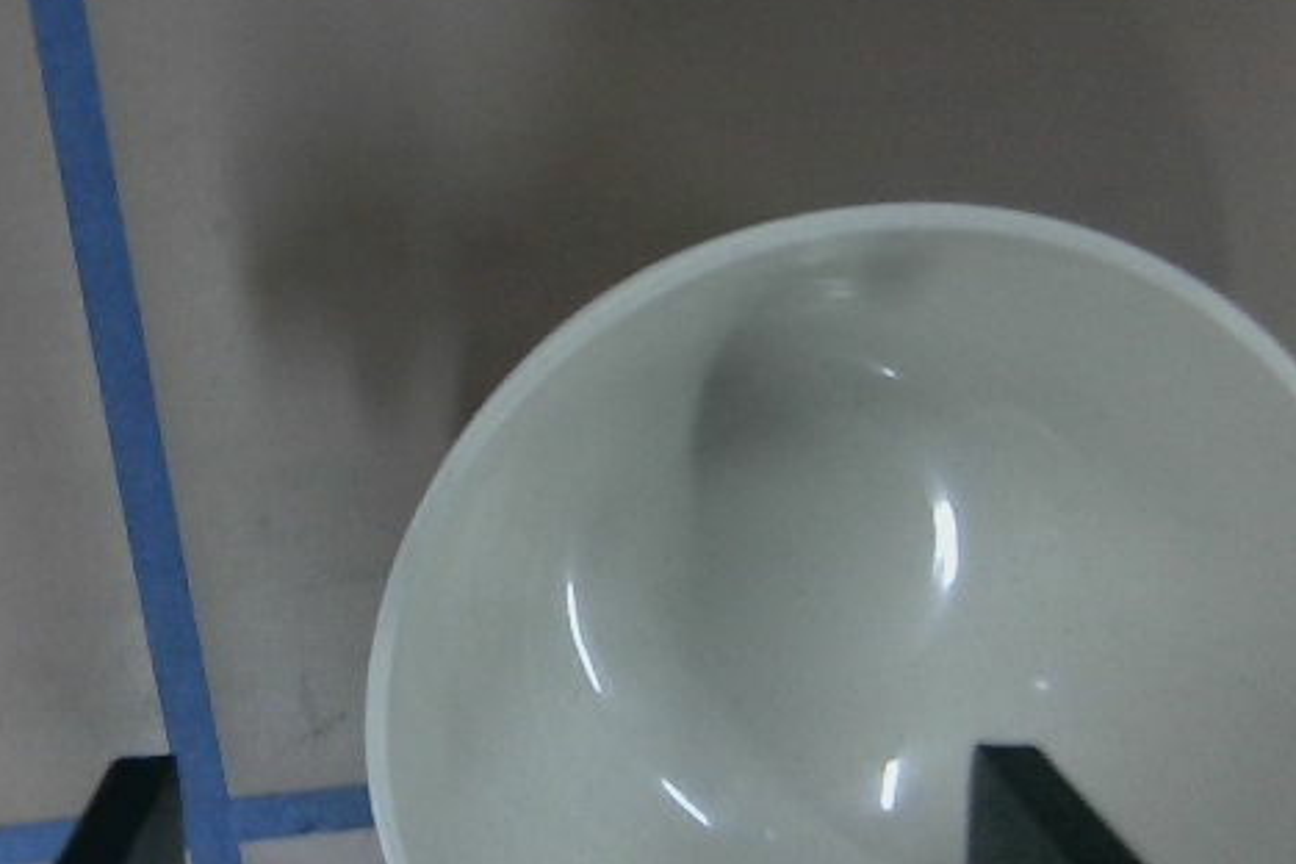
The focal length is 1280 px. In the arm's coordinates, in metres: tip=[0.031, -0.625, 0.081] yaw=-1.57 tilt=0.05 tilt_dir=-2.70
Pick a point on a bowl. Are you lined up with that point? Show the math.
Bowl: pixel (876, 491)
Going straight down, the gripper lands at: (524, 540)
Offset right in the image: about 0.068 m
Offset up in the image: about 0.009 m
Image right, in the arm's axes = (cos(yaw), sin(yaw)) = (cos(-1.57), sin(-1.57)) = (0.001, -1.000)
Image up, in the arm's axes = (-sin(yaw), cos(yaw)) = (1.000, 0.001)
Move = offset right * image right + offset up * image up = 0.068 * (0.001, -1.000) + 0.009 * (1.000, 0.001) = (0.009, -0.068) m
Target = tip + move = (0.031, -0.625) + (0.009, -0.068) = (0.040, -0.693) m
Length of the move = sqrt(0.009^2 + (-0.068)^2) = 0.069 m
Lined up (within 0.02 m)? 0.069 >= 0.02, so no
